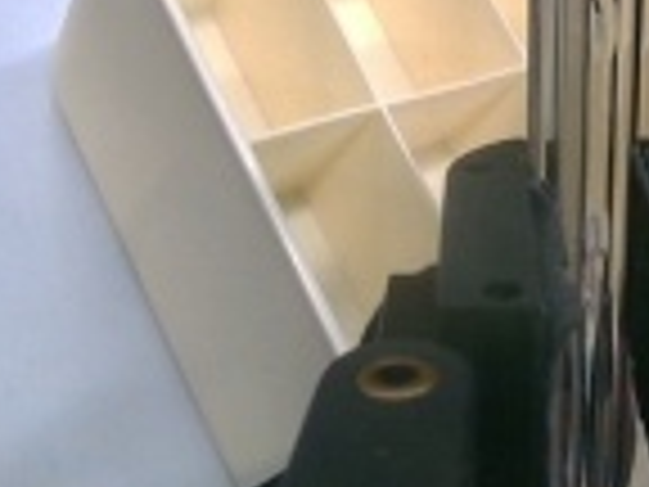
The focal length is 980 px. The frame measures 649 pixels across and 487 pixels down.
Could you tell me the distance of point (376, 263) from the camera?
0.852 ft

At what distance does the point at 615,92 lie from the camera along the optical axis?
8.3cm

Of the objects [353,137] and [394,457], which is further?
[353,137]

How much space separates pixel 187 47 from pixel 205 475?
103 millimetres

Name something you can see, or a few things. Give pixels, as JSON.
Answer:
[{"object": "box", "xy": [209, 74]}]

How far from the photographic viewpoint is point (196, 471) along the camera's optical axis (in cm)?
23.9

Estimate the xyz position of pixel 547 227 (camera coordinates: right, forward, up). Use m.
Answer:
(0.021, 0.090, 0.001)

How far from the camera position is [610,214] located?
8.8 centimetres

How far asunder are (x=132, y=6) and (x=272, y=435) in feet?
0.30

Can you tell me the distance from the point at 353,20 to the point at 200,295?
0.13 metres

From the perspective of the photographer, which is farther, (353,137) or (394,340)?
(353,137)

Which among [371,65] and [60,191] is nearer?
[60,191]

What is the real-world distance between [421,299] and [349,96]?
0.555 feet

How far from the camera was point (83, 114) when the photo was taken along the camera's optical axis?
0.24 meters

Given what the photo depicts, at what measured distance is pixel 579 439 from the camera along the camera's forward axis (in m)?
0.09

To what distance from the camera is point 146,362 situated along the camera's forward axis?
0.24m

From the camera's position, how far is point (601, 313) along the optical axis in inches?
3.52

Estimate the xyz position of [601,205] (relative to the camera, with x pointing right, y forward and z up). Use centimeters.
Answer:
(2.6, 8.8, 0.3)
